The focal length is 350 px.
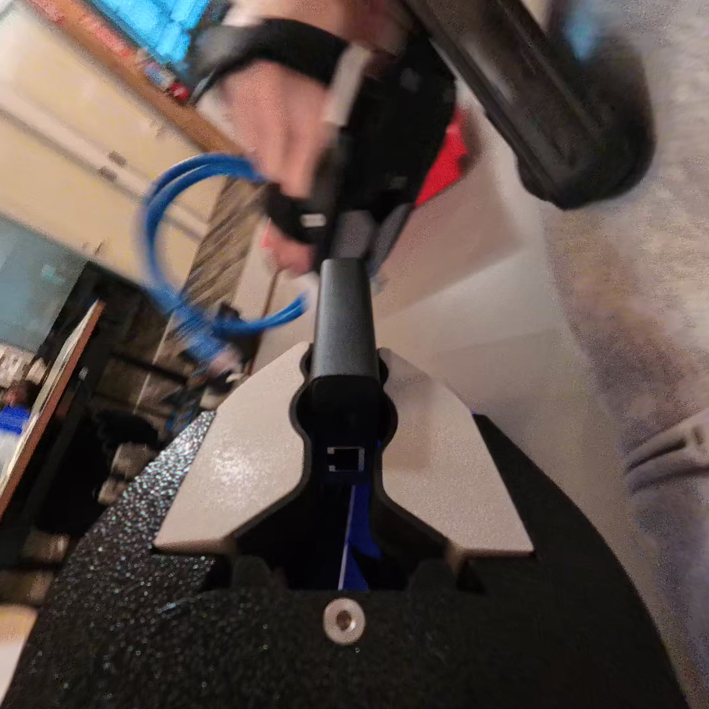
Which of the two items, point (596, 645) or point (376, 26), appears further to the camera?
point (376, 26)

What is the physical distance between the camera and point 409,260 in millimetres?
455

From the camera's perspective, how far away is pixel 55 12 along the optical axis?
8.626ft

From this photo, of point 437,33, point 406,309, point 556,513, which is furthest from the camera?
point 406,309

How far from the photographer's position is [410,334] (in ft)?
1.311

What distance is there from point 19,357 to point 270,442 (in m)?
2.830

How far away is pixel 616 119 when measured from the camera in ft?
0.376

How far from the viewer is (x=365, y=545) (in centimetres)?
27.0

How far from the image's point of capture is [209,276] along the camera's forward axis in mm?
3690

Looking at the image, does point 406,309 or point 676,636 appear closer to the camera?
point 676,636

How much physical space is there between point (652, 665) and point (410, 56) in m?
0.177

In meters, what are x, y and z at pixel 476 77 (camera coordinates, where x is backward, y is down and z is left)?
(-0.129, -0.094, -0.041)

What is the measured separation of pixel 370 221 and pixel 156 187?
0.107 m

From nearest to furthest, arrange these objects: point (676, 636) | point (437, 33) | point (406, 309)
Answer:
point (437, 33)
point (676, 636)
point (406, 309)

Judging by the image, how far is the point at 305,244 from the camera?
191 millimetres

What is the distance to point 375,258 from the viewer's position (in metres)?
0.224

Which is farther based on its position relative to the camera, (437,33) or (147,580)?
(437,33)

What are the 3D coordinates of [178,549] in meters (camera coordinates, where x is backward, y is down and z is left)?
(-0.059, 0.034, 0.031)

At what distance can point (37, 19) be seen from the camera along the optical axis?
3.754 m

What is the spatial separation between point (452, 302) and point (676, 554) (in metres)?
0.292

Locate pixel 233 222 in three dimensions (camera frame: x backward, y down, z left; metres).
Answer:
(-3.862, -1.418, 1.317)

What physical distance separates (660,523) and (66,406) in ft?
6.237

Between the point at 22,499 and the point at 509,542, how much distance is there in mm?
1873
